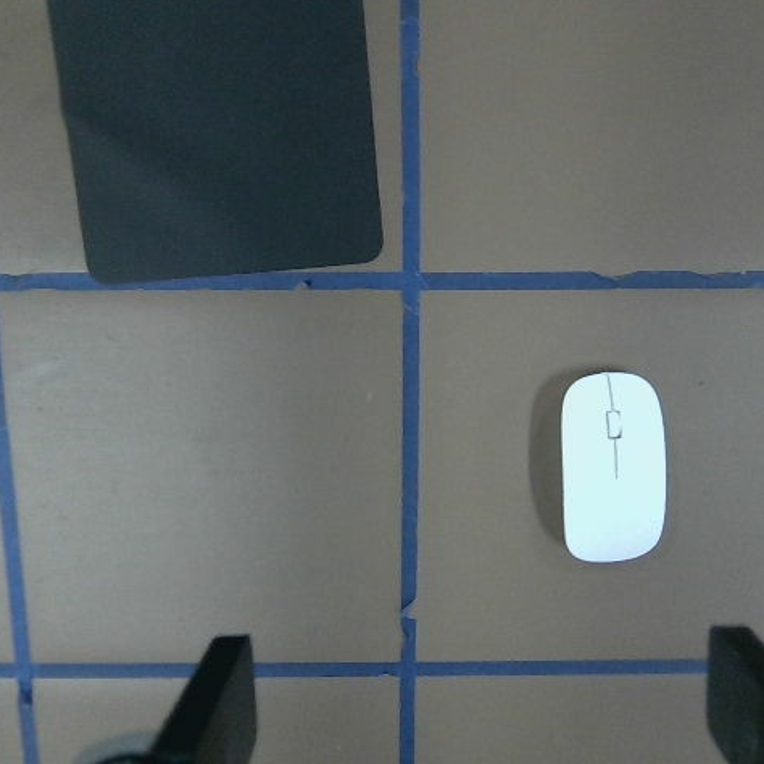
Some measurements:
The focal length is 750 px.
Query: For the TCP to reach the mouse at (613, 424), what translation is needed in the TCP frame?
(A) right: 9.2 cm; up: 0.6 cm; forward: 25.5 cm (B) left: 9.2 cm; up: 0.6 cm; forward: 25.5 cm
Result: (A)
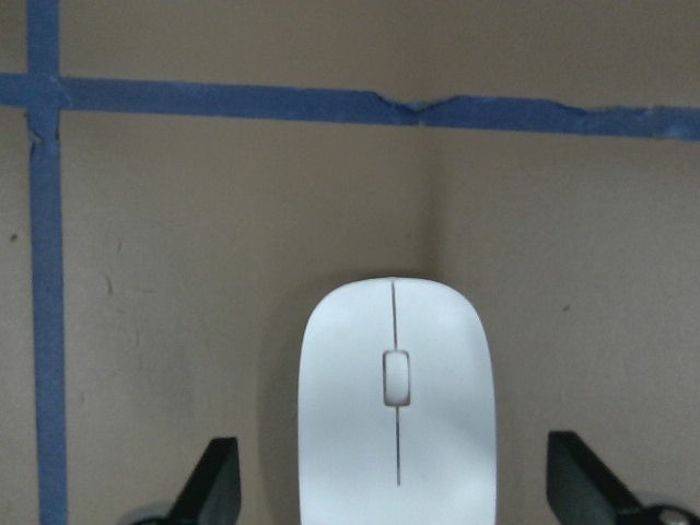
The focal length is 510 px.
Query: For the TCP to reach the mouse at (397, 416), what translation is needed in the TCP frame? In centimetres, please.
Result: Right: 0.1 cm; up: 1.6 cm; back: 1.5 cm
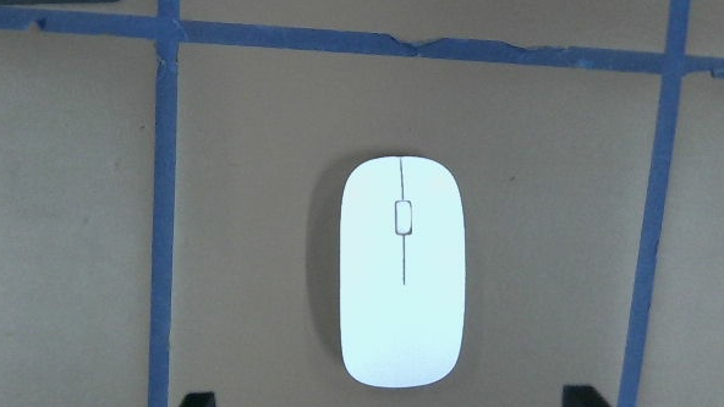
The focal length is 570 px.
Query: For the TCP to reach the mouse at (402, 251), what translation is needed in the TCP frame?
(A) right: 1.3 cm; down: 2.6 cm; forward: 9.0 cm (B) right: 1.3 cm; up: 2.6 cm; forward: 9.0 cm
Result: (B)
